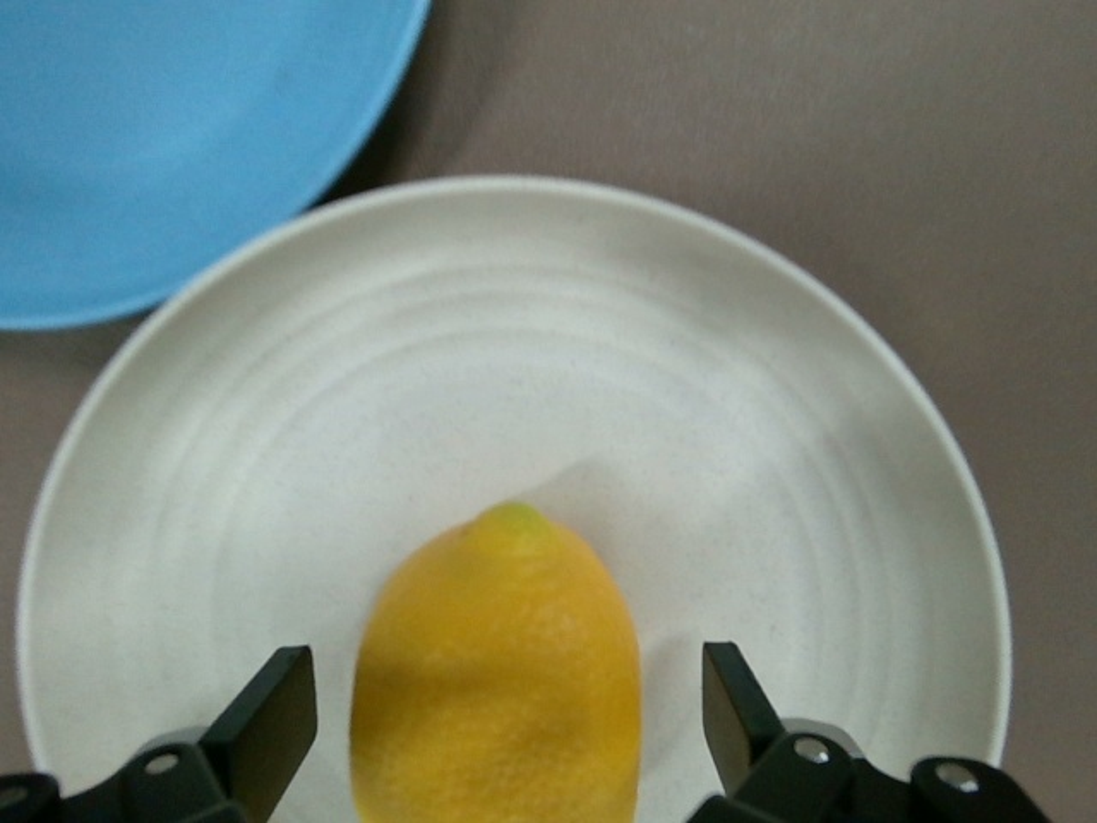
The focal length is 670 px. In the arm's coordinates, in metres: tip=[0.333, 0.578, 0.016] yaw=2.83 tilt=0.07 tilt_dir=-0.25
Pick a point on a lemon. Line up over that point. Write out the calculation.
Lemon: pixel (497, 710)
Where the gripper would land: (509, 655)
Error right in the image ~ 0.002 m
Error up in the image ~ 0.005 m (measured in the arm's xy plane; from this camera angle, the point appears below the landing spot)
Image right, in the arm's axes = (cos(yaw), sin(yaw)) = (cos(2.83), sin(2.83)) = (-0.952, 0.307)
Image up, in the arm's axes = (-sin(yaw), cos(yaw)) = (-0.307, -0.952)
Move = error right * image right + error up * image up = 0.002 * (-0.952, 0.307) + 0.005 * (-0.307, -0.952) = (-0.003, -0.004) m
Goal = tip + move = (0.333, 0.578) + (-0.003, -0.004) = (0.330, 0.574) m
Length of the move = sqrt((-0.003)**2 + (-0.004)**2) = 0.005 m
Lined up to begin with (within 0.02 m)? 0.005 < 0.02, so yes
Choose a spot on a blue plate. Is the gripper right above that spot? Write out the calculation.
Blue plate: pixel (173, 127)
Where the gripper would land: (509, 655)
Error right in the image ~ -0.079 m
Error up in the image ~ 0.129 m
Image right, in the arm's axes = (cos(yaw), sin(yaw)) = (cos(2.83), sin(2.83)) = (-0.952, 0.307)
Image up, in the arm's axes = (-sin(yaw), cos(yaw)) = (-0.307, -0.952)
Move = error right * image right + error up * image up = -0.079 * (-0.952, 0.307) + 0.129 * (-0.307, -0.952) = (0.036, -0.147) m
Goal = tip + move = (0.333, 0.578) + (0.036, -0.147) = (0.369, 0.431) m
Length of the move = sqrt(0.036**2 + (-0.147)**2) = 0.151 m
Lined up (within 0.02 m)? 0.151 >= 0.02, so no
